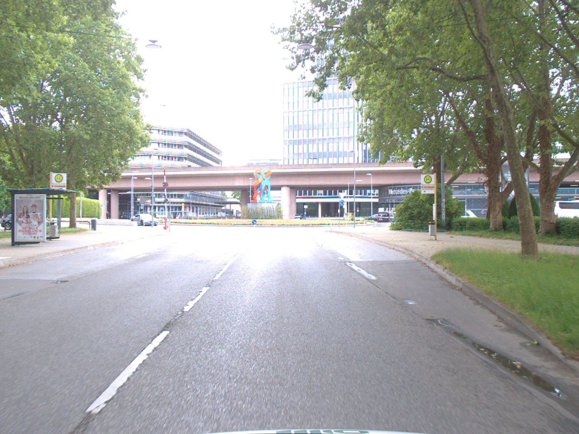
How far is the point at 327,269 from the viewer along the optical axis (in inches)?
682

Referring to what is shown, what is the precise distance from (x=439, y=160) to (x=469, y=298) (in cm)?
4326

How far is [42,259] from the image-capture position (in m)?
21.0

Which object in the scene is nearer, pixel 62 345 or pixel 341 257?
pixel 62 345

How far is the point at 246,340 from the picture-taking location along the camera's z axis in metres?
7.13

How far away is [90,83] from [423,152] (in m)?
24.2

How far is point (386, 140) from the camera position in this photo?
54291 millimetres

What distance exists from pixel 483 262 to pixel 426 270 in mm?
3223

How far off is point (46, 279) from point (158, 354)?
9670 millimetres

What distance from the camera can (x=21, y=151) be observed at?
45.3 metres

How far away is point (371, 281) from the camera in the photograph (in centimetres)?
1439

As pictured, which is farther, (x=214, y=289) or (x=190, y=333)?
(x=214, y=289)

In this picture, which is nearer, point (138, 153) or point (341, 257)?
point (341, 257)

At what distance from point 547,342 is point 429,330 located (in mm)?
1578

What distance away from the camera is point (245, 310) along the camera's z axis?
9370 millimetres

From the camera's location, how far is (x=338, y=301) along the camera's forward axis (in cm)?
1079

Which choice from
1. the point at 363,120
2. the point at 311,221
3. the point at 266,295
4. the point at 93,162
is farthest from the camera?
the point at 311,221

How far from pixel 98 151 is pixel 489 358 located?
134ft

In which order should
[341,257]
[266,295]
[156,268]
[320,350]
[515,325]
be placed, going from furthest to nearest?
1. [341,257]
2. [156,268]
3. [266,295]
4. [515,325]
5. [320,350]

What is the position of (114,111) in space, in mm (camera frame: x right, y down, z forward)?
(-13461, -7719, 44872)

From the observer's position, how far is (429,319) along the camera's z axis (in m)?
9.05

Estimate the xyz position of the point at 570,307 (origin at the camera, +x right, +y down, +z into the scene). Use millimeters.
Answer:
(3824, 1168, 7934)

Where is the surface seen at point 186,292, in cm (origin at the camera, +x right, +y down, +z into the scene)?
(-202, 142, 1147)
